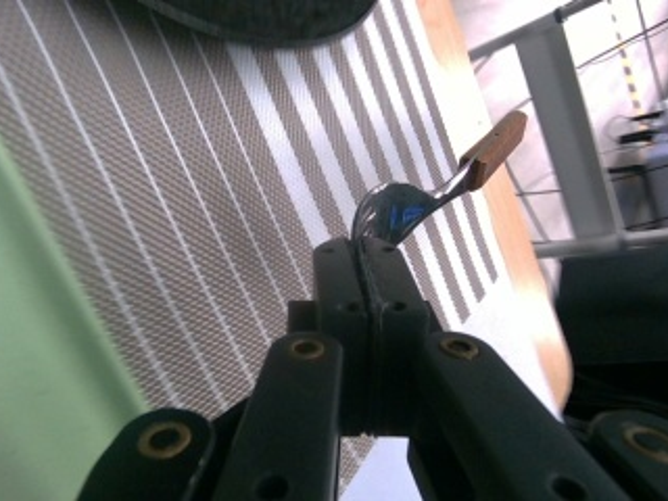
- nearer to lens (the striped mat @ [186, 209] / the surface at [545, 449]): The surface at [545, 449].
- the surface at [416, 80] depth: 25 cm.
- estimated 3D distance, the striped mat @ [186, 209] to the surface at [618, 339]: 149 cm.
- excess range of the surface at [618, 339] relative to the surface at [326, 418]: 127 cm.
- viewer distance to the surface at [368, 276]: 10 cm.
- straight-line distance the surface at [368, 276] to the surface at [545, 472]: 5 cm.
